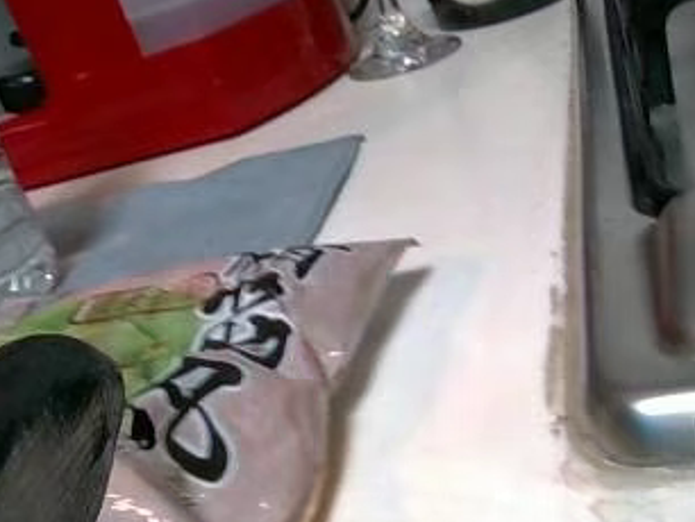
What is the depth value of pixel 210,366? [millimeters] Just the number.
173

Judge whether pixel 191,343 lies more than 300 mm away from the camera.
No

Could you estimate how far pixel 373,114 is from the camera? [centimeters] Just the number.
42.5

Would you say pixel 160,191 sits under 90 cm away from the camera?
Yes

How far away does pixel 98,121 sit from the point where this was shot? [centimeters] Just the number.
47.2

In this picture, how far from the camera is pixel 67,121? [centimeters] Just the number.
47.7

